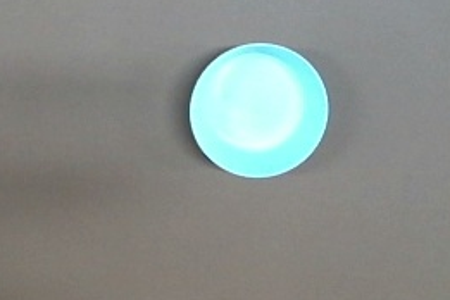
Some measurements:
- Find the true width of the blue bowl. Reply in plain English.
- Just about 4.8 inches.
- Where along the depth axis is the blue bowl, counting from the camera? Reply in plain English.
- I'd estimate 24.4 inches.
